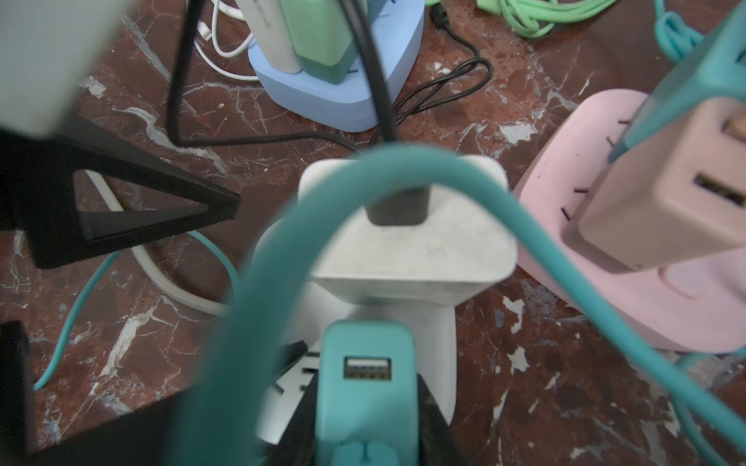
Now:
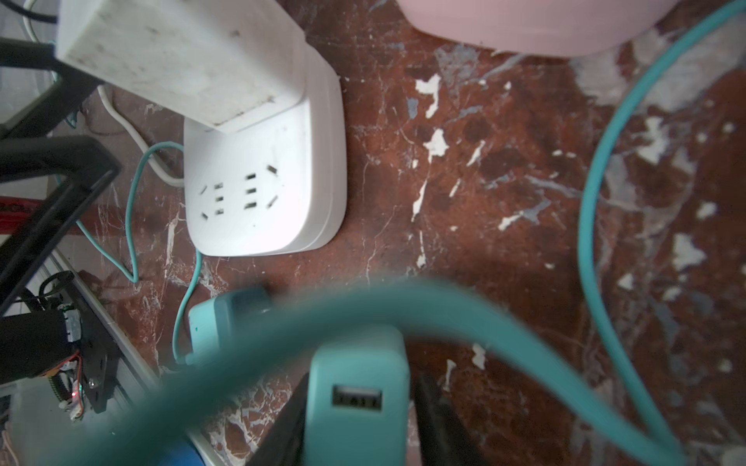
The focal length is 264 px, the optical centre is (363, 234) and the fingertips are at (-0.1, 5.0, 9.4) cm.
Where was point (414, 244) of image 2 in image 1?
[492, 450]
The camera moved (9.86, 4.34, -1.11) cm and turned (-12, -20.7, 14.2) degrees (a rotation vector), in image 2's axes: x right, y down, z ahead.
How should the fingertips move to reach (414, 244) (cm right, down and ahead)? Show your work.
Match in image 1: (492, 450)
Lens distortion: small
With the camera's turn undone = (492, 450) rotated by (12, 20.7, -14.2) degrees = (666, 367)
Disparity in x = 666 - 414 = 252 px
Pixels from centre = 666 - 363 = 303 px
Depth = (focal length * move right - pixels from centre * move ahead) / disparity = (264 * 9.86 - 303 * (-1.11)) / 252 = (2603.04 - (-336.33)) / 252 = 2939.37 / 252 = 11.7 cm
Right of the camera = (x - centre x) * depth / focal length = (414 - 363) * 11.7 / 264 = 2.3 cm
Down from the camera = (y - centre y) * depth / focal length = (244 - 234) * 11.7 / 264 = 0.4 cm
From the fingertips = (right, down, depth) - fingertips = (2.3, 0.4, 11.7) - (-0.1, 5.0, 9.4) = (2.4, -4.6, 2.3) cm
Between the fingers? no
